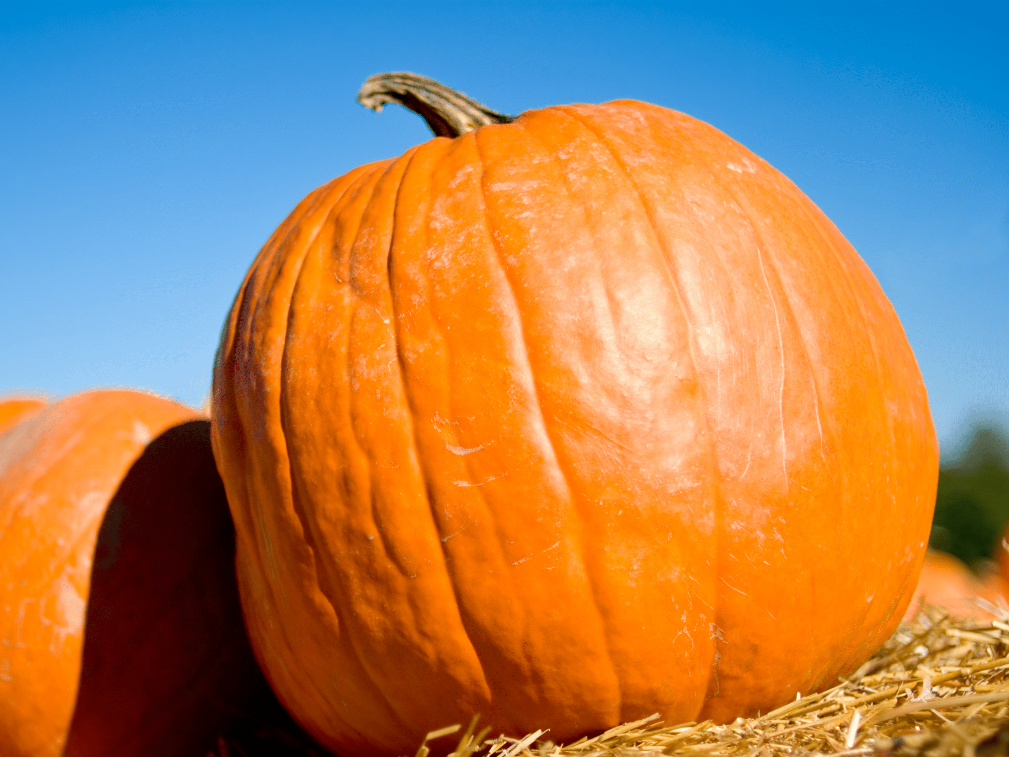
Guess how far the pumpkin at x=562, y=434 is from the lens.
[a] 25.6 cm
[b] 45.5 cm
b

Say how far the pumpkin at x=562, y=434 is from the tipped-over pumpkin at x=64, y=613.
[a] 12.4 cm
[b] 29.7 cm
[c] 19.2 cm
b

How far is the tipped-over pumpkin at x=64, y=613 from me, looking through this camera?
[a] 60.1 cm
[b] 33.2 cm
a

